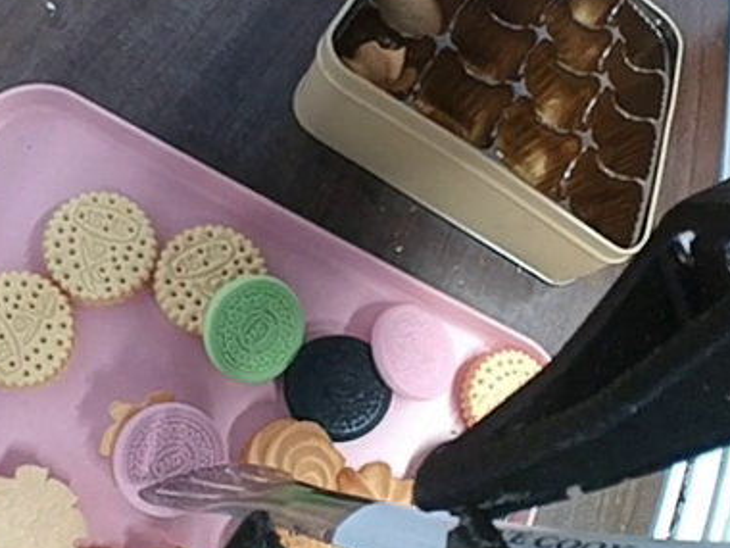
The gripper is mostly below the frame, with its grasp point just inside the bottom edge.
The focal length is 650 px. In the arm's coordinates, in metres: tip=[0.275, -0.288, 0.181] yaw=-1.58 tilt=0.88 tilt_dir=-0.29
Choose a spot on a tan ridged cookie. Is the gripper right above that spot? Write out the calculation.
Tan ridged cookie: pixel (18, 322)
Spot straight below the gripper: (234, 496)
Gap right in the picture: about -0.093 m
Gap up in the picture: about 0.059 m
Picture right, in the arm's axes = (cos(yaw), sin(yaw)) = (cos(-1.58), sin(-1.58)) = (-0.009, -1.000)
Picture up, in the arm's axes = (-sin(yaw), cos(yaw)) = (1.000, -0.009)
Move = gap right * picture right + gap up * picture up = -0.093 * (-0.009, -1.000) + 0.059 * (1.000, -0.009) = (0.060, 0.092) m
Goal = tip + move = (0.275, -0.288) + (0.060, 0.092) = (0.335, -0.196) m
Distance to move = sqrt(0.060^2 + 0.092^2) = 0.110 m
Lined up (within 0.02 m)? 0.110 >= 0.02, so no
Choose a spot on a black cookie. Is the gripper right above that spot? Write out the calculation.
Black cookie: pixel (337, 389)
Spot straight below the gripper: (234, 496)
Gap right in the picture: about 0.040 m
Gap up in the picture: about 0.046 m
Picture right, in the arm's axes = (cos(yaw), sin(yaw)) = (cos(-1.58), sin(-1.58)) = (-0.009, -1.000)
Picture up, in the arm's axes = (-sin(yaw), cos(yaw)) = (1.000, -0.009)
Move = gap right * picture right + gap up * picture up = 0.040 * (-0.009, -1.000) + 0.046 * (1.000, -0.009) = (0.046, -0.040) m
Goal = tip + move = (0.275, -0.288) + (0.046, -0.040) = (0.321, -0.328) m
Distance to move = sqrt(0.046^2 + (-0.040)^2) = 0.061 m
Lined up (within 0.02 m)? 0.061 >= 0.02, so no
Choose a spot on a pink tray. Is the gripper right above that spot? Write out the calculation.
Pink tray: pixel (39, 147)
Spot straight below the gripper: (234, 496)
Gap right in the picture: about -0.100 m
Gap up in the picture: about 0.139 m
Picture right, in the arm's axes = (cos(yaw), sin(yaw)) = (cos(-1.58), sin(-1.58)) = (-0.009, -1.000)
Picture up, in the arm's axes = (-sin(yaw), cos(yaw)) = (1.000, -0.009)
Move = gap right * picture right + gap up * picture up = -0.100 * (-0.009, -1.000) + 0.139 * (1.000, -0.009) = (0.140, 0.099) m
Goal = tip + move = (0.275, -0.288) + (0.140, 0.099) = (0.415, -0.189) m
Distance to move = sqrt(0.140^2 + 0.099^2) = 0.171 m
Lined up (within 0.02 m)? 0.171 >= 0.02, so no
